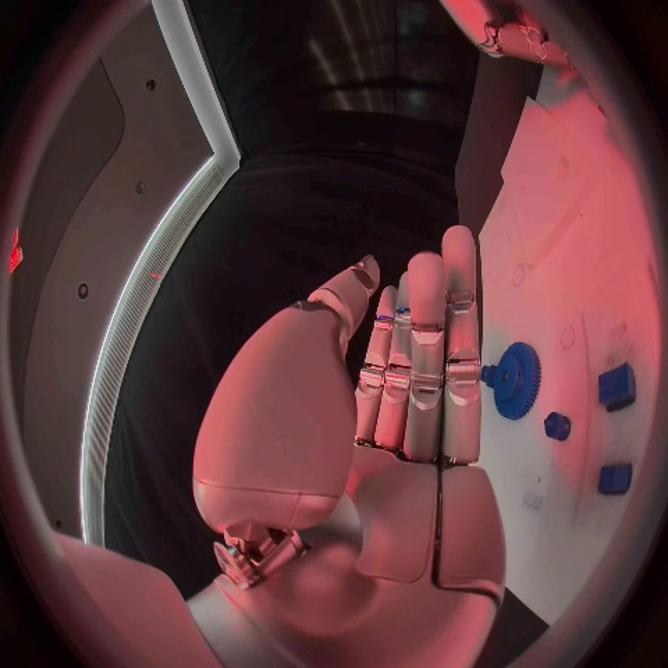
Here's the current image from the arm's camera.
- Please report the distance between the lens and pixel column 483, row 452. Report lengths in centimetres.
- It's 15.7cm away.
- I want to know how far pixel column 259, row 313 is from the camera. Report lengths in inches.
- It's 30.5in away.
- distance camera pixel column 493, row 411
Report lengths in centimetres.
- Roughly 16.2cm.
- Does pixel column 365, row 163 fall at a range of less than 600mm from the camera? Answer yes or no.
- no
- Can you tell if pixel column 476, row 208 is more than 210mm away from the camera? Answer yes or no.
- yes
